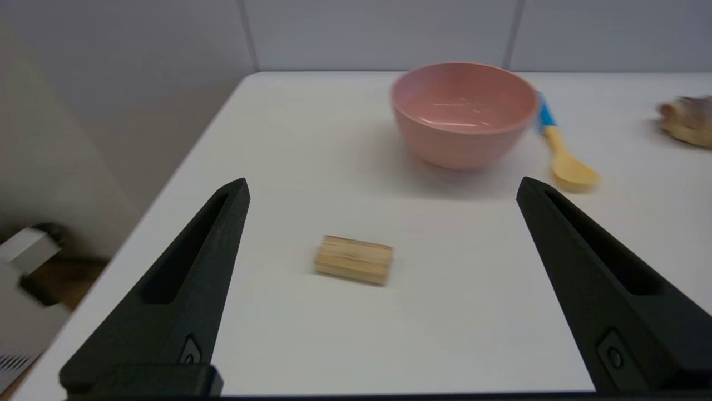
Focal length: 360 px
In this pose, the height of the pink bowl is 7.4 cm.
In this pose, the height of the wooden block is 1.6 cm.
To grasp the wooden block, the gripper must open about 3.2 cm.
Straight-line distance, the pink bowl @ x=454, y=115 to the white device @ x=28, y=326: 102.9 cm.
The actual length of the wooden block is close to 6.0 cm.
